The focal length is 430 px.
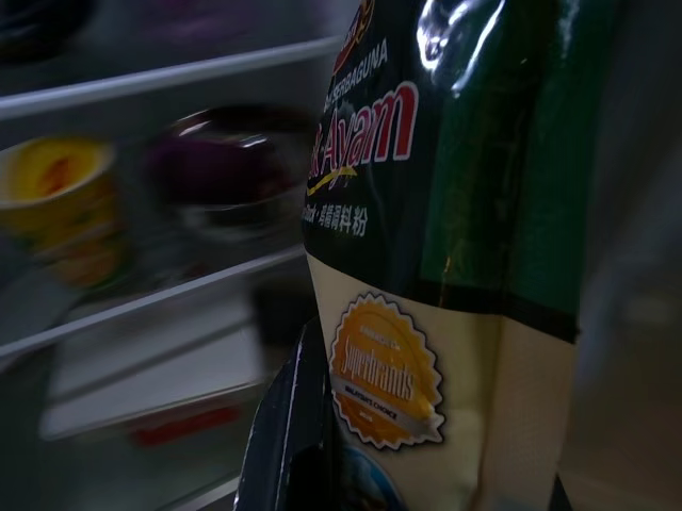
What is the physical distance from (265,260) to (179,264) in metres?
0.088

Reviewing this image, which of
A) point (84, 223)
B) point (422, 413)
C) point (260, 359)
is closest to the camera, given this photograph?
point (422, 413)

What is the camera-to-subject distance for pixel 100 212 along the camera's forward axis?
1.063 ft

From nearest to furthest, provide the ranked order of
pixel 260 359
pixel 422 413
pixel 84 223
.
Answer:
pixel 422 413
pixel 84 223
pixel 260 359

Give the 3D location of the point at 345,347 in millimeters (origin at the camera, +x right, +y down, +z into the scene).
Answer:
(1, 15, 66)

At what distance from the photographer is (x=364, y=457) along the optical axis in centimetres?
6.3

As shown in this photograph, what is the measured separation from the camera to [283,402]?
0.073 m

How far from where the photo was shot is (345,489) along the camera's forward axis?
0.215 feet

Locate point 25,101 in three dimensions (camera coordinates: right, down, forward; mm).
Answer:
(-167, -80, 224)

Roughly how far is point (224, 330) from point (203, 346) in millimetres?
28

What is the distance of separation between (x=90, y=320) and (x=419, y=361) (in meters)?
0.374

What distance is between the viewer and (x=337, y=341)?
2.70 inches

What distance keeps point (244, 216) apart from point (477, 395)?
318 mm

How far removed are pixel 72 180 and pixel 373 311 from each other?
12.93 inches

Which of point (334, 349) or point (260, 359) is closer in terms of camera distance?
point (334, 349)

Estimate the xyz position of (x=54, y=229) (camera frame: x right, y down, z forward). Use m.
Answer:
(-0.207, -0.017, 0.309)

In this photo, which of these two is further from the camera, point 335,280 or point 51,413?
point 51,413

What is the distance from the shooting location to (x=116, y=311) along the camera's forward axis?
363 mm

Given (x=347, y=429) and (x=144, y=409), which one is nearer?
(x=347, y=429)

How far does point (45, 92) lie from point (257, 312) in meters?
0.307

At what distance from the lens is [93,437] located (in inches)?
16.37

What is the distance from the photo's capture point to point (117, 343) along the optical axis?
461 millimetres

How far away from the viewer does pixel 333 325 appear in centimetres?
7.0
